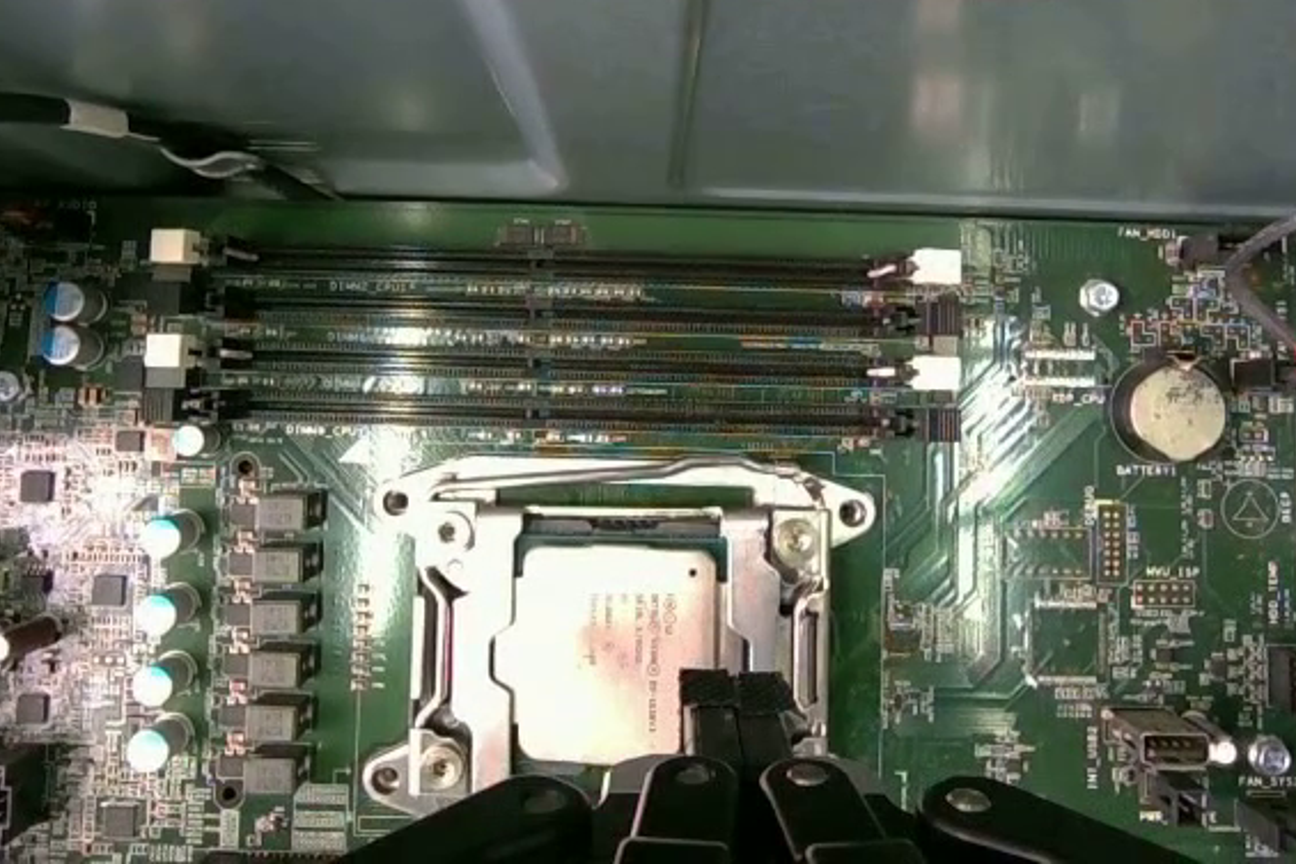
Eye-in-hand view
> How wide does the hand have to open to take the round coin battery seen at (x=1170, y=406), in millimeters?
23 millimeters.
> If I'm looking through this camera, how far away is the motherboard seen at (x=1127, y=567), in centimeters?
18.8 centimeters.
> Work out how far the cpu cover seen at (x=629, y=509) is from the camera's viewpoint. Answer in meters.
0.181 meters.
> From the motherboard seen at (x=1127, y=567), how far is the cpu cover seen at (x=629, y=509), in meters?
0.105 meters.
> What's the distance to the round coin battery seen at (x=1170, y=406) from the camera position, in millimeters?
185 millimeters.
